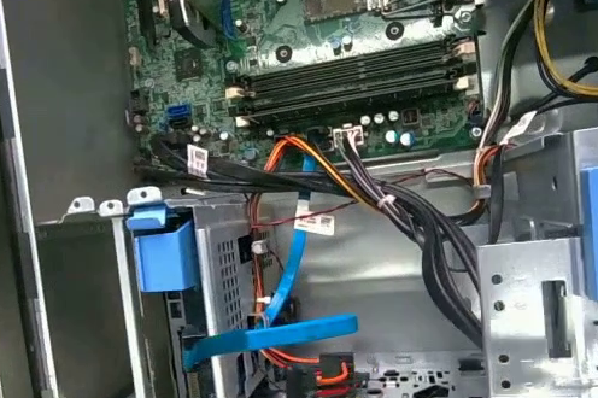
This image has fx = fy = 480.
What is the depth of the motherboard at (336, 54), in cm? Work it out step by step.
Actual size: about 24.1 cm
Edges: (129, 54), (476, 54)
Apparent size = 476 - 129 = 347 px
Distance = focal length * actual size / apparent size = 480 * 24.1 / 347 = 33.3 cm
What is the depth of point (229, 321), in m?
0.25
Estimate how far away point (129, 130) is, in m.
0.35
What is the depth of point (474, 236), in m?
0.26
